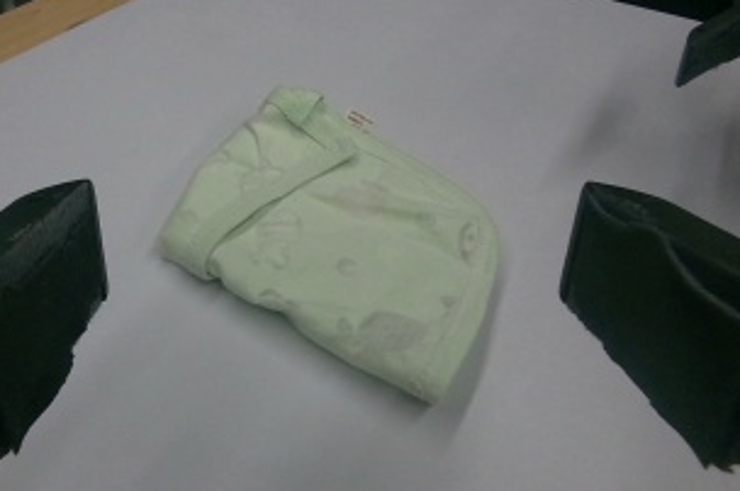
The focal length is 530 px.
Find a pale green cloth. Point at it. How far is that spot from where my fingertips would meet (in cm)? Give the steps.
Where the fingertips would meet: pixel (341, 233), depth ≈ 11.2 cm
Pale green cloth: pixel (332, 229), depth ≈ 22.8 cm
Forward = object depth - fingertip depth = 22.8 - 11.2 = 11.6 cm
Right of the fingertips ≈ 0.6 cm
Down from the fingertips ≈ 0.0 cm
Straight-line distance = √(forward² + right² + down²) = √(11.6² + 0.6² + 0.0²) = 11.6 cm
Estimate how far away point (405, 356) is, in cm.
18.4
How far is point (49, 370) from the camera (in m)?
0.075
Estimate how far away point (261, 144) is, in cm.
25.4
